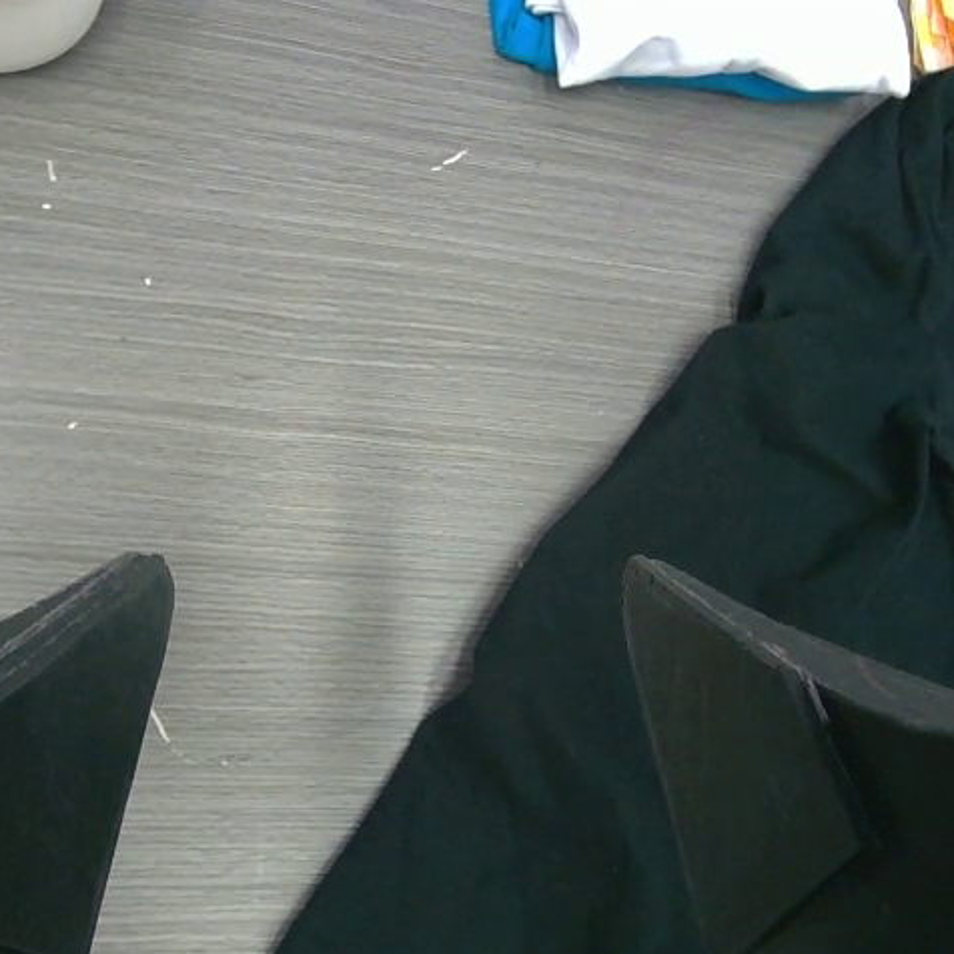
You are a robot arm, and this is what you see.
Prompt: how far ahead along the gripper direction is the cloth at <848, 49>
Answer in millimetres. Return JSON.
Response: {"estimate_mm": 350}

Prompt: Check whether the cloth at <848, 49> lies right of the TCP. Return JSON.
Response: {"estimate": true}

